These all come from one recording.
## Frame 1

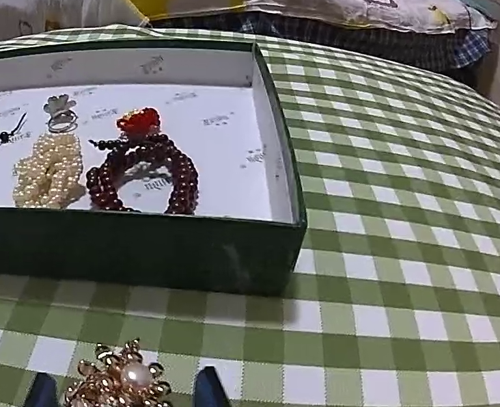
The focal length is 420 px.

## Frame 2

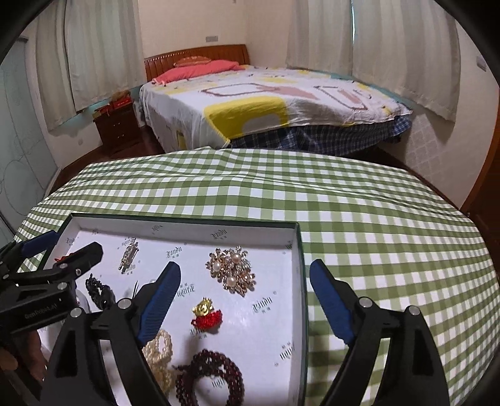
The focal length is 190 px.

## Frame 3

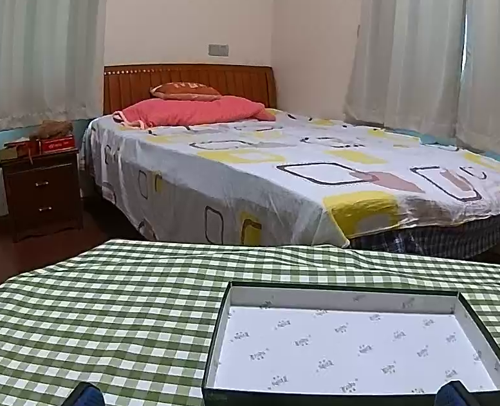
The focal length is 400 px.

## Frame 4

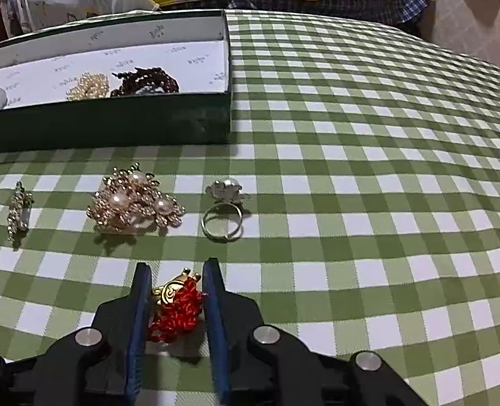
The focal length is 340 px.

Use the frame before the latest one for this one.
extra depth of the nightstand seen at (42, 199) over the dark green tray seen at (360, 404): 174.2 cm
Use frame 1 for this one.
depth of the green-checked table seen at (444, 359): 14.5 cm
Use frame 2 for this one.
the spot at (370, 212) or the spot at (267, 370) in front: the spot at (267, 370)
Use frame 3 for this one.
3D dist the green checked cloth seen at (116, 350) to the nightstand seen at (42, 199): 194.7 cm
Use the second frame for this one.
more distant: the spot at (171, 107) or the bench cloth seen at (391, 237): the spot at (171, 107)
